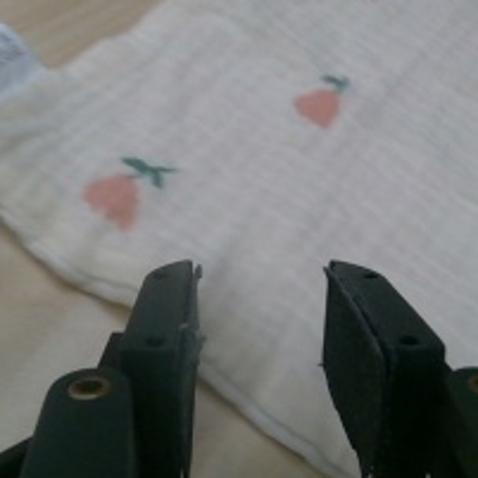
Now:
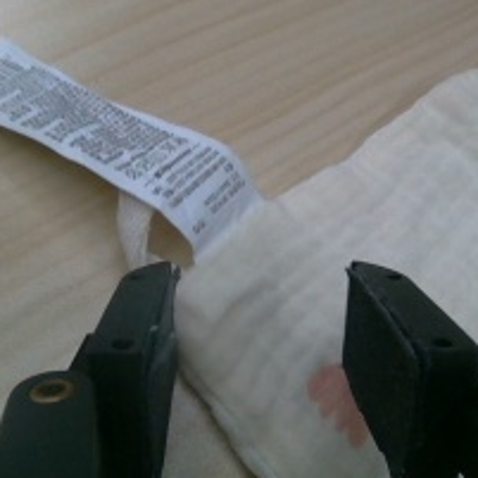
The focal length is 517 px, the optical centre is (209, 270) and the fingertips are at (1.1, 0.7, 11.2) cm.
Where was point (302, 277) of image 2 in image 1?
[81, 120]
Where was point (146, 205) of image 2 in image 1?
out of view
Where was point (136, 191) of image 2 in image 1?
out of view
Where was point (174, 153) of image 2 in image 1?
out of view
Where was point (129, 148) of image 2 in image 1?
out of view
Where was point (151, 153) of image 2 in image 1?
out of view
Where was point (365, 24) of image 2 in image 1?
out of view
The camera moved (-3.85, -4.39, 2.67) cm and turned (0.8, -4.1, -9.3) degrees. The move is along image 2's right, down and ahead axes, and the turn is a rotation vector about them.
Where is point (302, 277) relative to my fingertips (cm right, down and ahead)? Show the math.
Same point in image 1: (81, 120)
Lens distortion: small
Without the rotation = (81, 120) rotated by (-0.8, 4.1, 9.3) degrees = (145, 114)
Disparity in y = 114 - 277 = -163 px
Pixels from centre = 114 - 270 = -156 px
Depth = (focal length * move down - pixels from centre * move ahead) / disparity = (517 * (-4.39) - (-156) * 2.67) / (-163) = (-2269.63 - (-416.52)) / (-163) = -1853.11 / (-163) = 11.4 cm
Right of the camera = (x - centre x) * depth / focal length = (302 - 209) * 11.4 / 517 = 2.1 cm
Down from the camera = (y - centre y) * depth / focal length = (277 - 270) * 11.4 / 517 = 0.2 cm
From the fingertips = (right, down, depth) - fingertips = (2.1, 0.2, 11.4) - (1.1, 0.7, 11.2) = (1.0, -0.5, 0.2) cm
Would the fingertips close on that exact spot? yes
